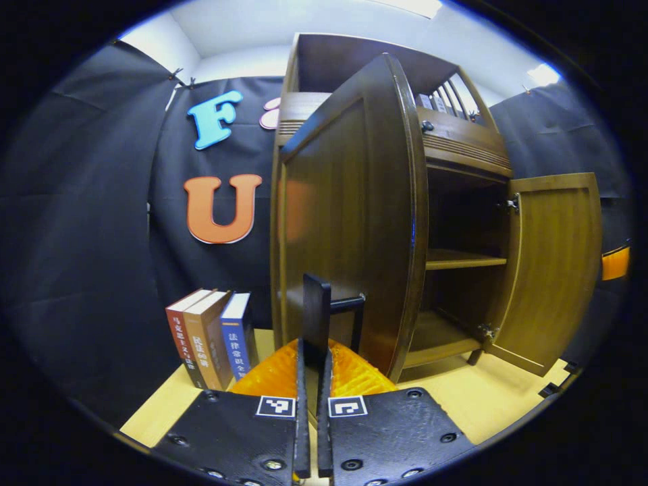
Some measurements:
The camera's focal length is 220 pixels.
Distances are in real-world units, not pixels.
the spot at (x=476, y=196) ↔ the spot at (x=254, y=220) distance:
30.8 inches
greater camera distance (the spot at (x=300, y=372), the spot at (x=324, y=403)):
The spot at (x=300, y=372)
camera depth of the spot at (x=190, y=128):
28.2 inches
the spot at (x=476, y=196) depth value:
20.7 inches
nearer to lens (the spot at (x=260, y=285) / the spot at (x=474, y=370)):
The spot at (x=474, y=370)
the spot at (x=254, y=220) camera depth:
31.2 inches
